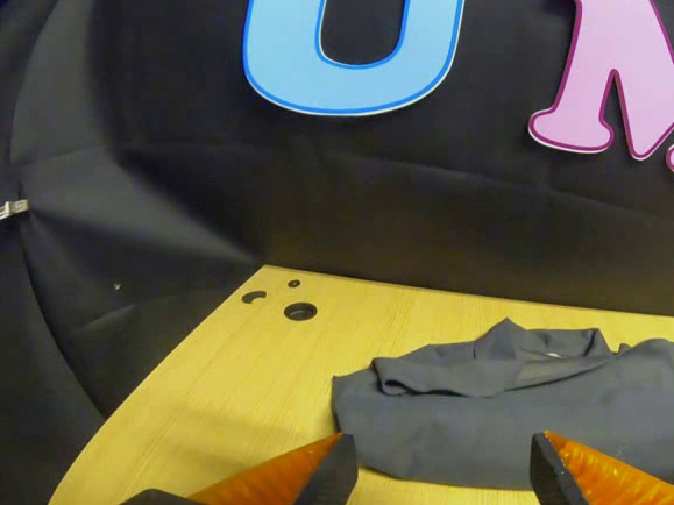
[request] In this picture, how far from the camera is the dark grey garment near 536,409?
[reply] 351 mm.
[request] In this picture, how far from the camera is the point at 412,189?
[reply] 508 mm.
[request] In this picture, how far from the camera is the point at 374,497?
[reply] 280 mm.
